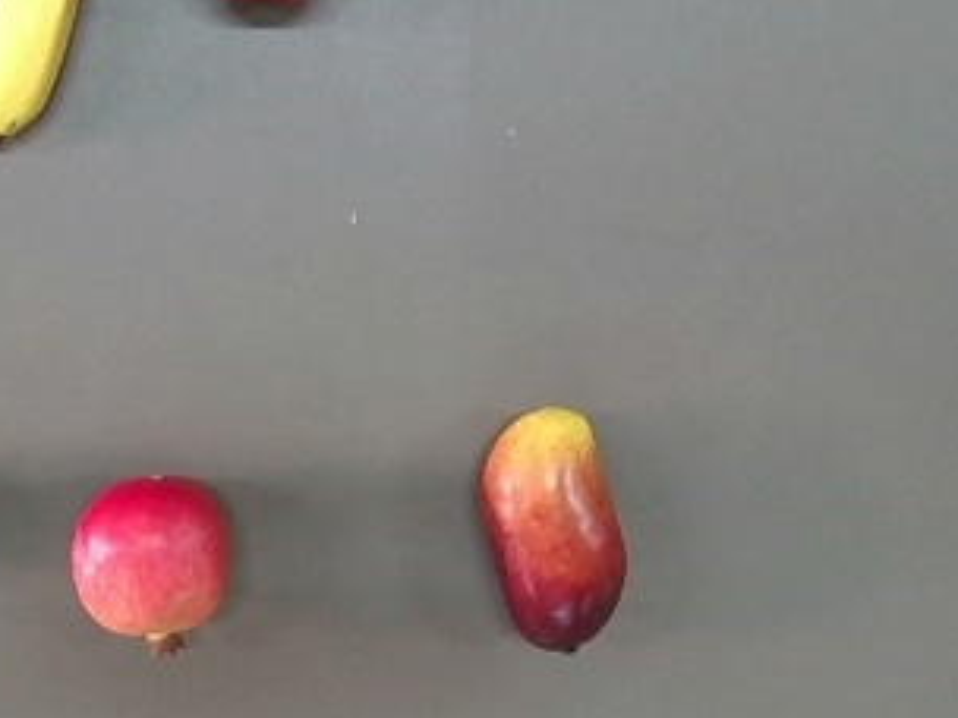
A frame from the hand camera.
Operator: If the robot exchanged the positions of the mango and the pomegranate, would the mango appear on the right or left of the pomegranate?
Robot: left
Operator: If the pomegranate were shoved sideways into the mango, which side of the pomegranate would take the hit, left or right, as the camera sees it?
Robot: right
